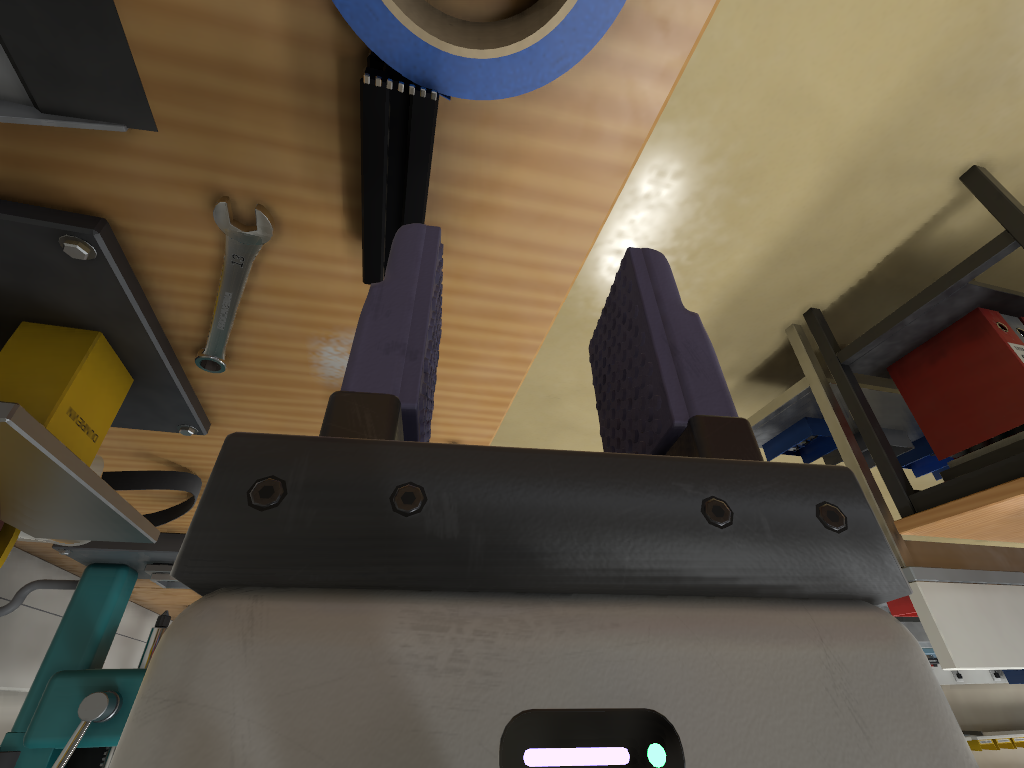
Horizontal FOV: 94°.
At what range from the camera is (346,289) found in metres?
0.311

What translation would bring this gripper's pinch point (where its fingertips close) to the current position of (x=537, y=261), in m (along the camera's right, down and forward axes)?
(0.012, -0.052, 0.166)

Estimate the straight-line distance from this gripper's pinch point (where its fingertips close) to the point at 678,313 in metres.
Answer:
0.043

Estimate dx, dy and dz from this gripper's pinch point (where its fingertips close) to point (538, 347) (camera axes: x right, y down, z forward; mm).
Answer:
(17, -4, 238)

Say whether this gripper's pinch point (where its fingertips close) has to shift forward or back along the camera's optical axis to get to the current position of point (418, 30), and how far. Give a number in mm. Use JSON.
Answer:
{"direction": "forward", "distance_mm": 42}

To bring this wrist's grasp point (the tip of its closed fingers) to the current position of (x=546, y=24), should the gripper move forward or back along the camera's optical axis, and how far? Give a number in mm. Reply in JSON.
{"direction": "forward", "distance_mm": 42}

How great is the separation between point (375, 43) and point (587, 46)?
0.078m

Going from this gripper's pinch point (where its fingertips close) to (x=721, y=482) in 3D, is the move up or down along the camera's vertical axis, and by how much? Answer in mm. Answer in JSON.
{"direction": "down", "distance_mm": 39}

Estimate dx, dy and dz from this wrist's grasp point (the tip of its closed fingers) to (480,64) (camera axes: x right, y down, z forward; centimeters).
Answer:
(-1.5, -9.8, 5.2)

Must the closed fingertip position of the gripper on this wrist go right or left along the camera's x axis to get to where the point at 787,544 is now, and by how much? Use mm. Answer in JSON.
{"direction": "right", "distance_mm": 35}

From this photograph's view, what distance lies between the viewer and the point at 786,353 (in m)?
1.824

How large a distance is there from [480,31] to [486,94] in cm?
2.3

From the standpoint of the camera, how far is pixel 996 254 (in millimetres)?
1117

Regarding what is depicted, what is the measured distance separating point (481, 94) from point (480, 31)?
0.89 inches

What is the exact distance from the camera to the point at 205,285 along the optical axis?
30.5cm

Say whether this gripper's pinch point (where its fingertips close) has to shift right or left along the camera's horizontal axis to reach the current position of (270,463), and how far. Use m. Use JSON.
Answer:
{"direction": "left", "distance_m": 0.035}

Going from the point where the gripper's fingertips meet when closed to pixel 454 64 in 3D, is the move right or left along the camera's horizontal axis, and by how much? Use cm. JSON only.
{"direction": "left", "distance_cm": 2.5}

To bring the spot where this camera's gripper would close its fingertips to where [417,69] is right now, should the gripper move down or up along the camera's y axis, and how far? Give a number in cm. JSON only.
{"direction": "up", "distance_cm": 9.6}

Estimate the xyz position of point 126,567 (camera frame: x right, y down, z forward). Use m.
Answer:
(-0.607, 0.289, 0.747)

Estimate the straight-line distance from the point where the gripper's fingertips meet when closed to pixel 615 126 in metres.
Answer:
0.146
